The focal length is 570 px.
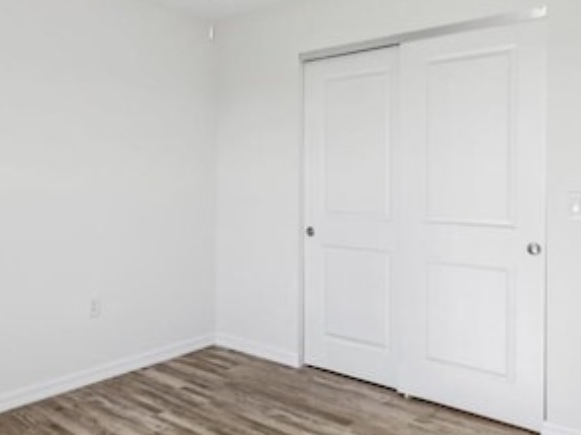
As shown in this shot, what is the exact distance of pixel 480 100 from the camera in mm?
3181

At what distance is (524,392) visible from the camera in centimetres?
311

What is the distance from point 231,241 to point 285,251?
0.52 metres

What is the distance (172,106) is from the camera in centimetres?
405

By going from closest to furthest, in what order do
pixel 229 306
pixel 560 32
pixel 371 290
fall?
pixel 560 32 < pixel 371 290 < pixel 229 306

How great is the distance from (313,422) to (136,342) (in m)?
1.41

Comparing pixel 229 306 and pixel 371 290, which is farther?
pixel 229 306

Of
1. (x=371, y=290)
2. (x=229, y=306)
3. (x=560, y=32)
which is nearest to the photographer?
(x=560, y=32)

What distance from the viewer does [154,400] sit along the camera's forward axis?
3.37 meters

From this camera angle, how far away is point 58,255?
3.39m

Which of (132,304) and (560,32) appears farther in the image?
(132,304)

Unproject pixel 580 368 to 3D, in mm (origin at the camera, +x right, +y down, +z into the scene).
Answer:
(1391, 725, 2921)

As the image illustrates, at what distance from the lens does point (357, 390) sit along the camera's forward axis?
3.63m

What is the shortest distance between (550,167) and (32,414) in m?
3.05

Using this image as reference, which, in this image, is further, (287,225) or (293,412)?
(287,225)

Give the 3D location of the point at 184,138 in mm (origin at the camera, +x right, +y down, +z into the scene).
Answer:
(-796, -594, 4154)

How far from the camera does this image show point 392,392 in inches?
142

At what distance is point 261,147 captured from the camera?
4141 millimetres

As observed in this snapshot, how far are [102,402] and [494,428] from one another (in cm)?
217

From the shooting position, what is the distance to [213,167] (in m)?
4.41

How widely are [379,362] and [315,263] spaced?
77cm

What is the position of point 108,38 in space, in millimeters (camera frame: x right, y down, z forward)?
(-1192, -1169, 3588)

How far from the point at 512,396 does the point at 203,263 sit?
228 centimetres
